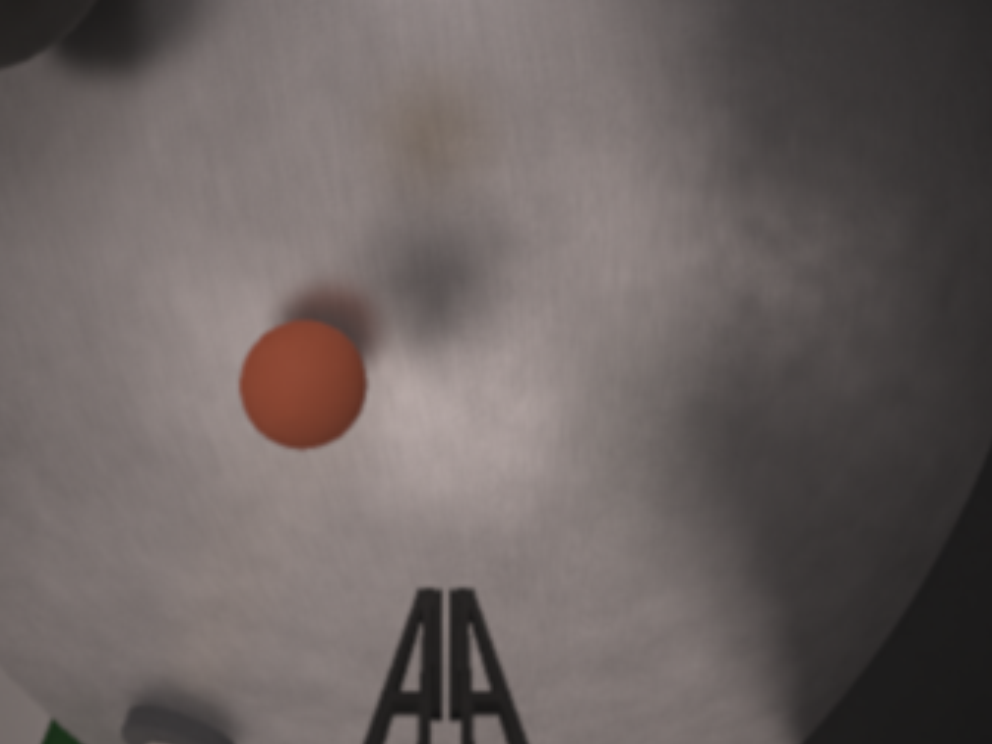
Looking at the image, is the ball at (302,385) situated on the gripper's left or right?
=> left
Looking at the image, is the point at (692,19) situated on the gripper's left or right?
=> right
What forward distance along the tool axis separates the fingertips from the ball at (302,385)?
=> 3.4 cm
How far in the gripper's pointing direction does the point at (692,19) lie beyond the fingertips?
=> 7.0 cm
